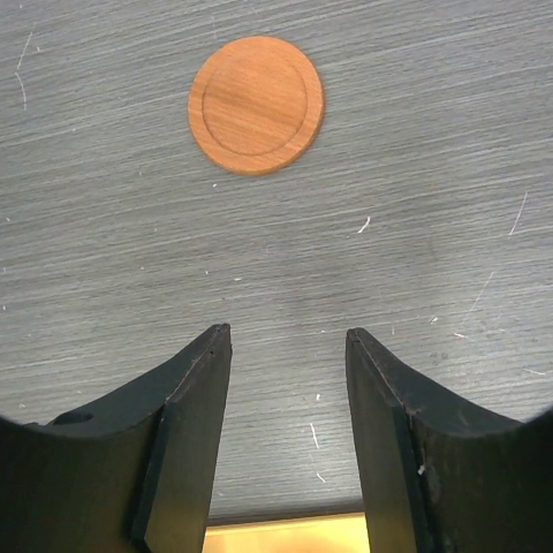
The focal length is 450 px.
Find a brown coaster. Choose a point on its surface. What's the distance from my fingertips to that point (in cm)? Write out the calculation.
Where the fingertips would meet: at (286, 336), depth ≈ 14.9 cm
Brown coaster: at (257, 100), depth ≈ 29.1 cm
Forward = object depth − fingertip depth = 29.1 − 14.9 = 14.2 cm
Right of the fingertips ≈ -2.1 cm
Down from the fingertips ≈ -13.4 cm
Distance = √(forward² + right² + down²) = √(14.2² + (-2.1)² + (-13.4)²) = 19.6 cm
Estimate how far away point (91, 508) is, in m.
0.056
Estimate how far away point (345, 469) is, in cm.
28.3
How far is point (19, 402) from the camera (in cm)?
31.6
